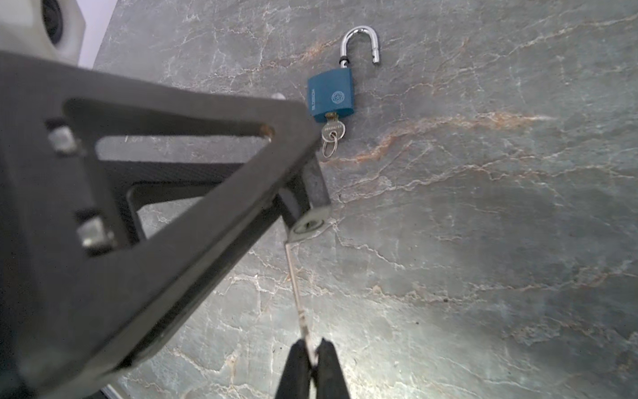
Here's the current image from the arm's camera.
Q: For the spot at (583, 320) and the spot at (427, 56), whose distance to the camera is larger?
A: spot at (427, 56)
Q: the depth at the spot at (369, 99) (mm)?
A: 238
Q: What's the distance between the spot at (440, 134) and the spot at (583, 320) (mm)?
A: 122
Q: Depth check: is the spot at (440, 134) in front of the spot at (499, 386) from the camera's point of view? Yes or no?
A: no
Q: Looking at this photo, what's the depth of the spot at (605, 267) (mm)?
A: 161
Q: Less than 330 millimetres from the camera: is that where the spot at (445, 230) is? Yes or no?
A: yes
Q: Checking: how far is the spot at (369, 99) from the spot at (427, 56) (mm)?
A: 50
Q: What's the as-the-crow-flies distance from the spot at (499, 386) to the spot at (605, 267) (mm)?
A: 79
